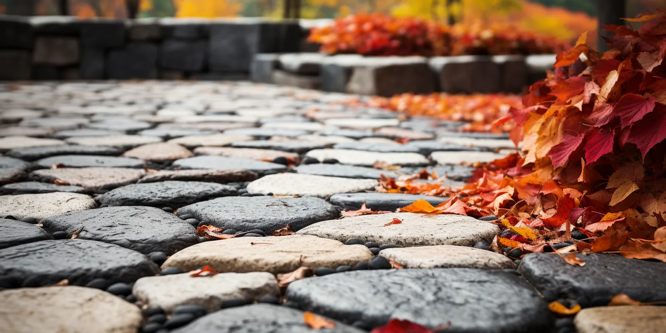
- How long do you think the dark gray stone at x=261, y=213 is? Roughly is fine. Reply in plain English.
- Maybe 8 in.
- What would a ruler say the rounded stone at x=268, y=255 is, lengthwise? Roughly is fine. Reply in plain English.
- I make the rounded stone at x=268, y=255 about 9 in.
- nearer the camera? the rounded stone at x=268, y=255 or the fallen leaf on stones at x=362, y=212
Reply in plain English.
- The rounded stone sits closer.
